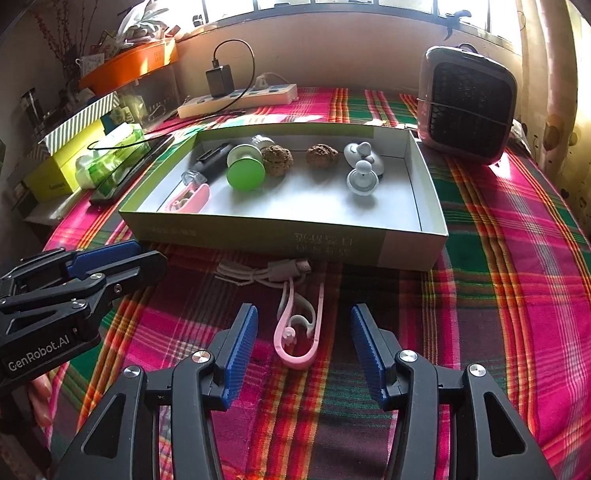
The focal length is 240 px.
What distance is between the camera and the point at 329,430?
89mm

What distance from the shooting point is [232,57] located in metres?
0.469

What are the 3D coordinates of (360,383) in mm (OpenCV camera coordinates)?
(32, 72, 104)

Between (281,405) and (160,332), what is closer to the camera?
(281,405)

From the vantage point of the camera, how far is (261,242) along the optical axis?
150mm

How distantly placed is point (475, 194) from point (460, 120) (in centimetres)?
8.4

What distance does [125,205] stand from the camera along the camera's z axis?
0.169m

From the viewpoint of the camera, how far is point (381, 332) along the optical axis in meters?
0.091

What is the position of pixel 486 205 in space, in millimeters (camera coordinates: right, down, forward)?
(182, -35, 178)

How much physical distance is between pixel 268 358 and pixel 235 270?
59 mm

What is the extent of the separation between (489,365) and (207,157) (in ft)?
0.947

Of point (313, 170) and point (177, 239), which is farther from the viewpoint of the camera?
point (313, 170)

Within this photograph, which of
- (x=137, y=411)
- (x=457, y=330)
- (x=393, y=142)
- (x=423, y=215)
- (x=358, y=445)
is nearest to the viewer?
(x=137, y=411)

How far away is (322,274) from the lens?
150 millimetres

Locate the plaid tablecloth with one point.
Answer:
[501, 300]

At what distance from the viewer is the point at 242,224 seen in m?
0.142

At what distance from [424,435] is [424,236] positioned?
0.101 metres

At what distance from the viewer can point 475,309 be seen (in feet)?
0.387
